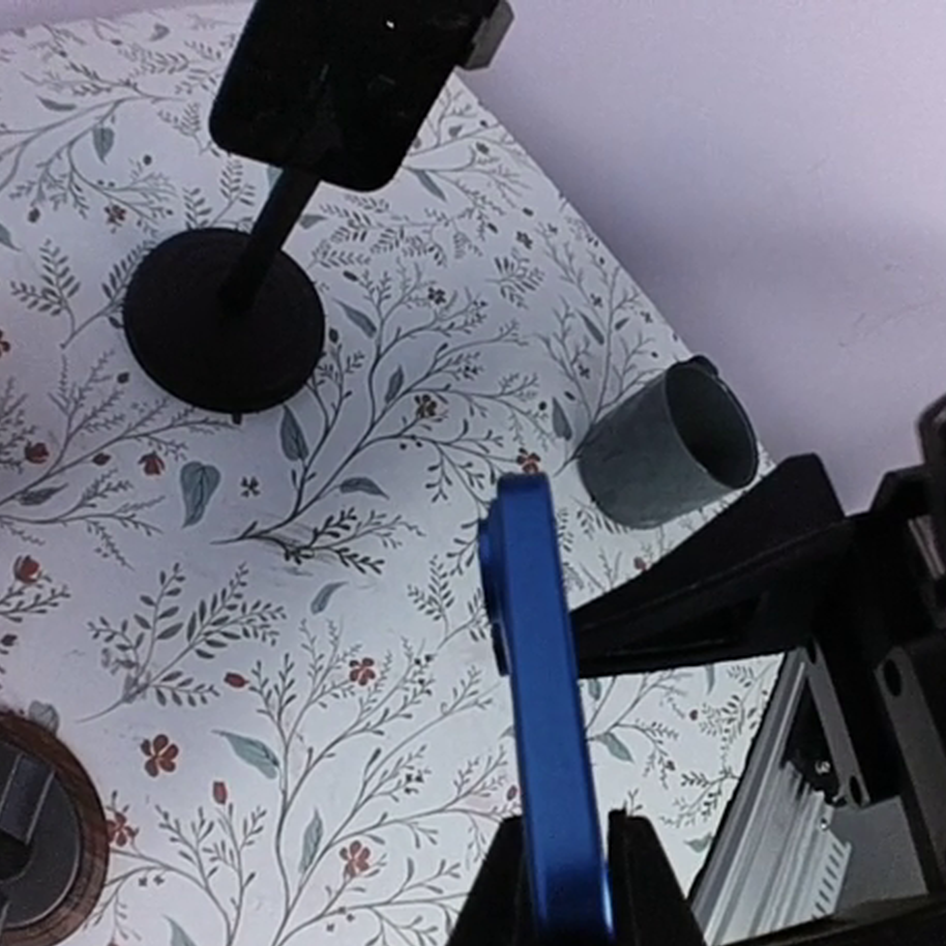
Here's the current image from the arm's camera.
In an unmirrored copy of the camera image, which side of the blue-edged phone at (518,537) would the black phone at (334,83) appear on: left or right? left
After turning the picture upside down, would the black phone at (334,83) end up nearer the top edge than the blue-edged phone at (518,537)? no
Treating the image as a 2D array with row 0 at the bottom, is the blue-edged phone at (518,537) in a lower-numbered row than the black phone at (334,83)? yes
When rendering a z-buffer whose values increase with distance from the camera, which has the larger value, the black phone at (334,83) or the blue-edged phone at (518,537)? the black phone
Asked to hand over the right-hand one of the two as seen in the picture, which would you give, the blue-edged phone at (518,537) or the black phone at (334,83)? the blue-edged phone
